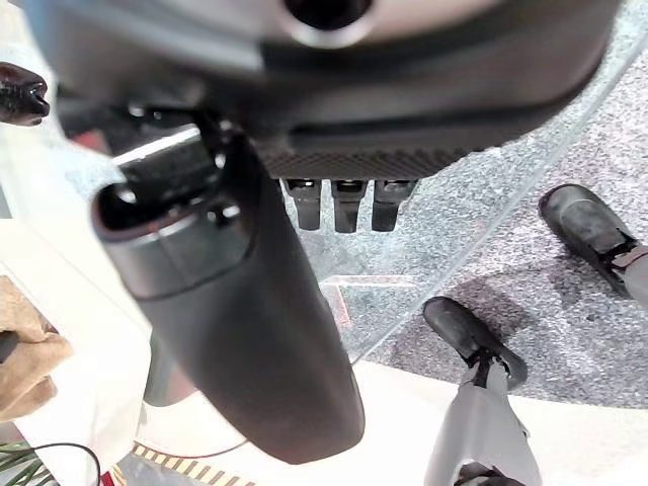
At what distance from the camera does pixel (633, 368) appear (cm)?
50.0 centimetres

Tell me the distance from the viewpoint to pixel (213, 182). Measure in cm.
5.3 centimetres

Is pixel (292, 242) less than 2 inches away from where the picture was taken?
no

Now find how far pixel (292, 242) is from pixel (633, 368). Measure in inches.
27.7 inches

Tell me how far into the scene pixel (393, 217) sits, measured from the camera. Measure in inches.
6.1 inches

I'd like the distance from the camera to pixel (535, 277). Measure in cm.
53.6 centimetres

